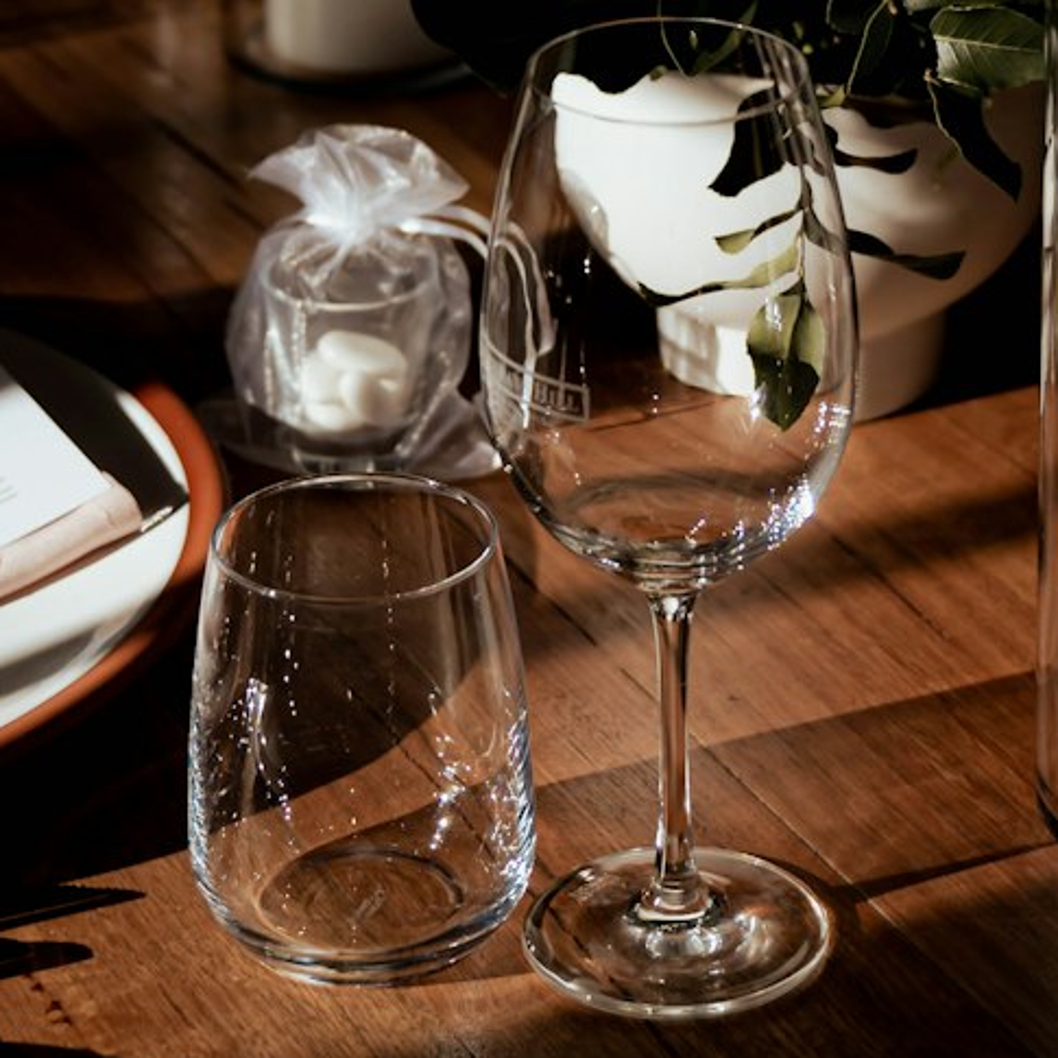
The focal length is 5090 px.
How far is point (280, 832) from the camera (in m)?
1.134
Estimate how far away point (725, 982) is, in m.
1.126
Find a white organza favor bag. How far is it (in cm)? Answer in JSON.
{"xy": [363, 308], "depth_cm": 132.6}
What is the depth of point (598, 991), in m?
1.121
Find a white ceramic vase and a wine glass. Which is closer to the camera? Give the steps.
White ceramic vase: pixel (882, 197), depth ≈ 131.7 cm
Wine glass: pixel (668, 424), depth ≈ 111.3 cm
Compare the depths: 111.3 < 131.7
Answer: wine glass
